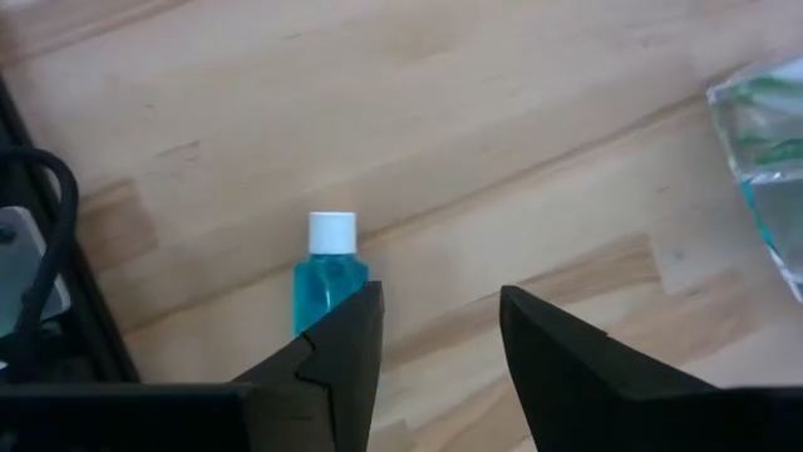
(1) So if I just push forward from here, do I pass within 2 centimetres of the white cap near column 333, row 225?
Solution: no
